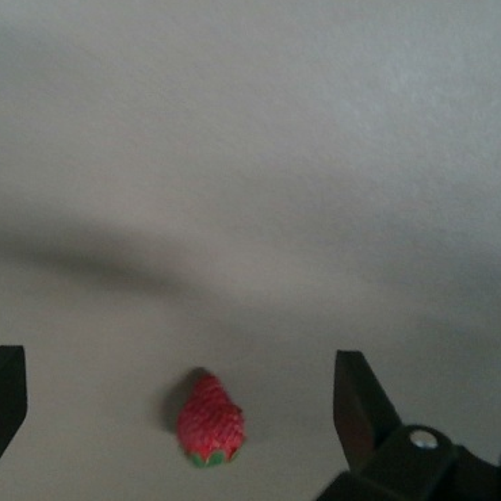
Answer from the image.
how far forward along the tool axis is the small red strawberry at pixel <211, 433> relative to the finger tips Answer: Still 2.6 in.
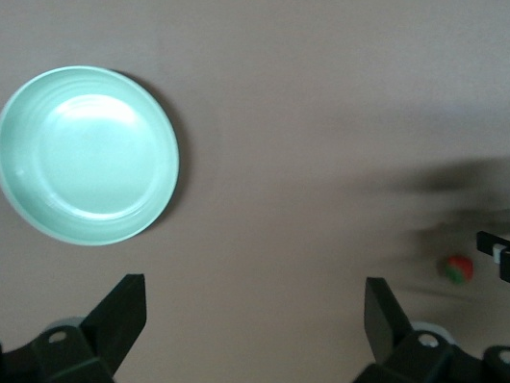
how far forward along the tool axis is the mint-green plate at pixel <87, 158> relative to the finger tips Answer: Still 10.4 in.
